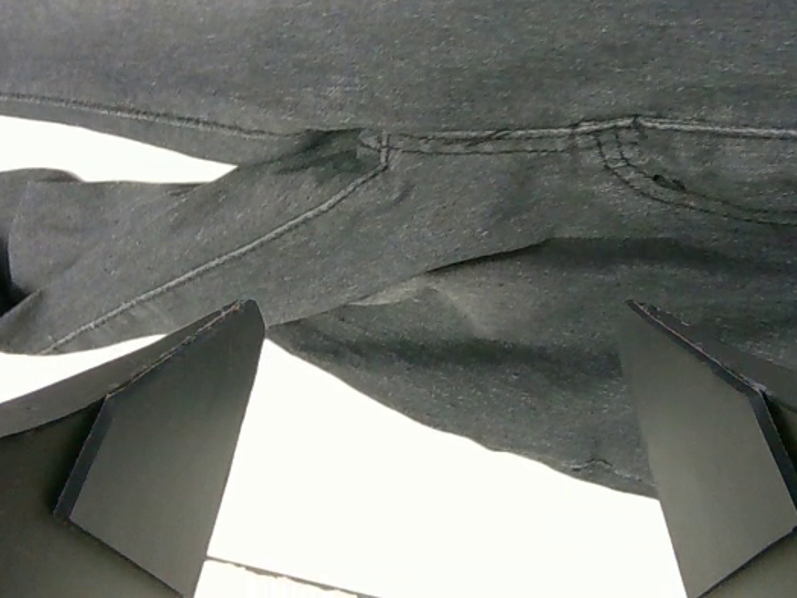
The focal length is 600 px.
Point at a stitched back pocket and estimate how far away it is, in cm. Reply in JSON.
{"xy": [747, 172], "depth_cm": 20.2}
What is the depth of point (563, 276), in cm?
23.3
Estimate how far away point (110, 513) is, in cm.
8.4
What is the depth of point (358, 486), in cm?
29.5
